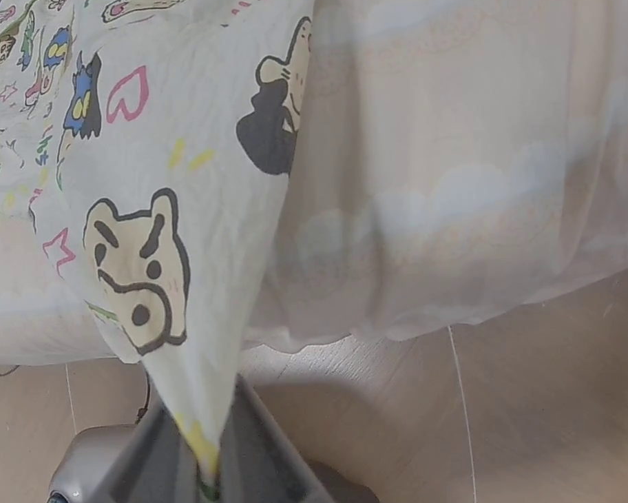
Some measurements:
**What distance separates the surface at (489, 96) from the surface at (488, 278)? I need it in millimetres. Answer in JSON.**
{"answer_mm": 68}

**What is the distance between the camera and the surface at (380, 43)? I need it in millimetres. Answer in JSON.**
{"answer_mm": 131}

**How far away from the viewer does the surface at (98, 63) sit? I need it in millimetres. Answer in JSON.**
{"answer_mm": 97}

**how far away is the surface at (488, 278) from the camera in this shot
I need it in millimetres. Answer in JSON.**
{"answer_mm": 145}

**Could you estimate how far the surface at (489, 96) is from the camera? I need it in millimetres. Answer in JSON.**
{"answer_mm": 121}

